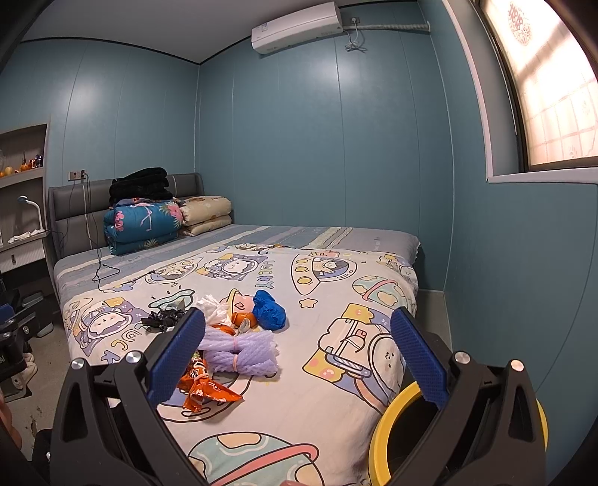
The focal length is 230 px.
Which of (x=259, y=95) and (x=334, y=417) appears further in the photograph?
(x=259, y=95)

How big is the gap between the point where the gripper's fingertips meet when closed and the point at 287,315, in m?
0.45

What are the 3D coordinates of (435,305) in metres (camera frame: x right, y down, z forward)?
(0.968, 0.450, 1.381)

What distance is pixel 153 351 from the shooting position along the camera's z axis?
0.238 feet

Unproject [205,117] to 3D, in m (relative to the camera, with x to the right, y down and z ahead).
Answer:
(-1.151, -1.526, 2.336)

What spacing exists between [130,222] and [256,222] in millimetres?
1247

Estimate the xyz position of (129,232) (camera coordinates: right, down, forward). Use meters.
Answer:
(-1.208, -0.070, 1.308)

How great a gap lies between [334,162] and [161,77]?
2.32 meters

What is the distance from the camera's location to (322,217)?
6.354 feet

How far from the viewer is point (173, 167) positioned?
2291 millimetres

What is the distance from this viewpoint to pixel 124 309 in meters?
0.55

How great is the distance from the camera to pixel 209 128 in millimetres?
2330

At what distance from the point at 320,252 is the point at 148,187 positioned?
146.6 centimetres

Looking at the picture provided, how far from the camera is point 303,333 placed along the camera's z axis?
46.0 cm

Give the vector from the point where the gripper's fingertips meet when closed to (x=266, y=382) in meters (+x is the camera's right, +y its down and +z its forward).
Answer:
(-0.055, 0.193, 0.195)

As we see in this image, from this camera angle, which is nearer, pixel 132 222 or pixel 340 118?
pixel 132 222

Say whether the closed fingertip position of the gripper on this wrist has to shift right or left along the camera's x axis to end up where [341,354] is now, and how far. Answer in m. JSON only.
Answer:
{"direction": "right", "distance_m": 0.075}

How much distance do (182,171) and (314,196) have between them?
1.68m

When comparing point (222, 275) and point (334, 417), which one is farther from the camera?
point (222, 275)

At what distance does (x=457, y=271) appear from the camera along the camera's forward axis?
3.879ft

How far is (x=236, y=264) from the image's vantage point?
95.2 centimetres

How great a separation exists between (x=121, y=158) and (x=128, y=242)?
104.2 centimetres

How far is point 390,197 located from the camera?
1633mm

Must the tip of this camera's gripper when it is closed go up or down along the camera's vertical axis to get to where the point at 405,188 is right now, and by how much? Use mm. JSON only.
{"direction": "up", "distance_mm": 441}

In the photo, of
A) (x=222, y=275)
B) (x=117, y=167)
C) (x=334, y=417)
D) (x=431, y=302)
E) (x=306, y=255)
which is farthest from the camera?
(x=117, y=167)

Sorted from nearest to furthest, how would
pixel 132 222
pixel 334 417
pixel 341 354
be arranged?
pixel 334 417
pixel 341 354
pixel 132 222

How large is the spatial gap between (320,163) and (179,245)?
4.256ft
